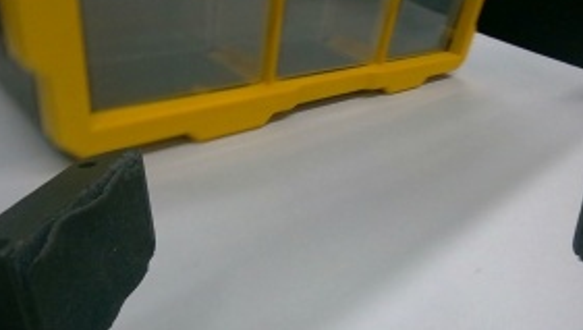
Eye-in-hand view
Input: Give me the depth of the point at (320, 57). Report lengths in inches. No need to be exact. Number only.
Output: 13
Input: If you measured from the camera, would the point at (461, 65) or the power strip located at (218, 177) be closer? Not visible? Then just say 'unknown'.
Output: unknown
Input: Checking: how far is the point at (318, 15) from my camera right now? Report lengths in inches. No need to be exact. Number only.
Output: 12
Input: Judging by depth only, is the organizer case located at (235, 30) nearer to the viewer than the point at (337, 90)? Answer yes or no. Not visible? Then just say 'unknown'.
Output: yes
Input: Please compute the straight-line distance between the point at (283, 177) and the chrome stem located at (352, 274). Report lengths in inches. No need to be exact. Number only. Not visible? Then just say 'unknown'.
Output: unknown
